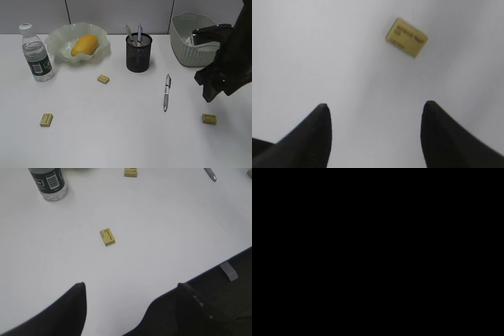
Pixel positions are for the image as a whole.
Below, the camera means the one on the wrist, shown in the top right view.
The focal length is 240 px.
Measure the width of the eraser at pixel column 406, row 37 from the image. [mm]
I'd put it at 22 mm.

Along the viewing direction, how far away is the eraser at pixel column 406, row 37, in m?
It's 0.21 m away.

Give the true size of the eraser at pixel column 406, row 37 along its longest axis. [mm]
Maybe 33 mm.

